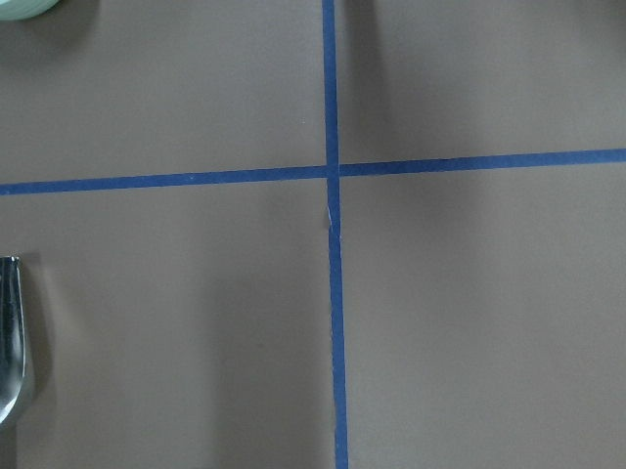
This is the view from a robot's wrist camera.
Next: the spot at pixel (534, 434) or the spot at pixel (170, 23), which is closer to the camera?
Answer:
The spot at pixel (534, 434).
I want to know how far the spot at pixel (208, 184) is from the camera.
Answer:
37.7 centimeters.
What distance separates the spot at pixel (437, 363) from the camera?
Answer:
34.6 centimeters.
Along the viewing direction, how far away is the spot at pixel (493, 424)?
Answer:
33.9 centimeters.
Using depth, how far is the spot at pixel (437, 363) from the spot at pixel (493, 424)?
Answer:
5.9 centimeters.
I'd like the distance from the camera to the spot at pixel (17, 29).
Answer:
40.7 centimeters.
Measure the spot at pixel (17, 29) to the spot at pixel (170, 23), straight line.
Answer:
14.6 centimeters.
